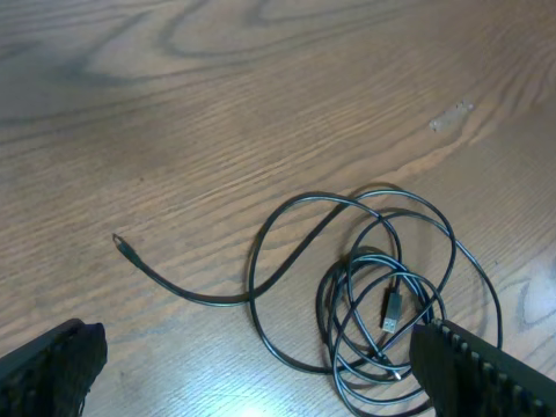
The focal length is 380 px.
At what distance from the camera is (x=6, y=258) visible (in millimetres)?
290

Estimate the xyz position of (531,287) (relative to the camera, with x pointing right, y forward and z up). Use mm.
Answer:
(311, 473, -98)

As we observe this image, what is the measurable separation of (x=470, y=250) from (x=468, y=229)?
0.025 meters

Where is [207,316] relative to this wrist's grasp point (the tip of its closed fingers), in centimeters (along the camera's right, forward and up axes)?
(-5.8, 23.9, -6.3)

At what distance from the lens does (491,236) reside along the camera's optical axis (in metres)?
0.468

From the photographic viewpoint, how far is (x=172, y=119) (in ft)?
1.184

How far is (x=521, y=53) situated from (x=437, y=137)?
0.231 metres

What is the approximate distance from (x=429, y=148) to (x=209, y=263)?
0.984 feet

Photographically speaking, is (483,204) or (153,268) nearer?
(153,268)

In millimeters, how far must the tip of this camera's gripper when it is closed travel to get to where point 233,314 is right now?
258

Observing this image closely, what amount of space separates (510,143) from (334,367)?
0.386 meters

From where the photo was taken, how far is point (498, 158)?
0.501m

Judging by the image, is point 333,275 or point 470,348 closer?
point 470,348

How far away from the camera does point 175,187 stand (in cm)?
34.9

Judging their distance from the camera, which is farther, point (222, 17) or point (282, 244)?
point (222, 17)

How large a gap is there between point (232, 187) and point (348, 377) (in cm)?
21.7

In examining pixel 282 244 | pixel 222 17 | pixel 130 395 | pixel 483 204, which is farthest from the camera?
pixel 483 204

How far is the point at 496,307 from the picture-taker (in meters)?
0.448

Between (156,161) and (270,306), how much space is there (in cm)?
17.3

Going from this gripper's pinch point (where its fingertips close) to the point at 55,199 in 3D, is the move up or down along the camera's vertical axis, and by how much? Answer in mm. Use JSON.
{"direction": "up", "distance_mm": 41}

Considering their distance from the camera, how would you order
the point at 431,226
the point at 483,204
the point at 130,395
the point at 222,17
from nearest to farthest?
the point at 130,395 < the point at 222,17 < the point at 431,226 < the point at 483,204

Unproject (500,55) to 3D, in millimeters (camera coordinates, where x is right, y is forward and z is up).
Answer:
(317, 546, 219)

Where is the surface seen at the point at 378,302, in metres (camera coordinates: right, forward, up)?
(0.104, 0.397, -0.098)

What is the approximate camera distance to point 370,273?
1.317 ft

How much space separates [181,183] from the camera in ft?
1.151

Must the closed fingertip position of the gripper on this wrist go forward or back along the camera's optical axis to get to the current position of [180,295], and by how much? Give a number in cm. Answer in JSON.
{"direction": "forward", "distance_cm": 23.3}

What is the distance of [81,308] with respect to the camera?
0.301 m
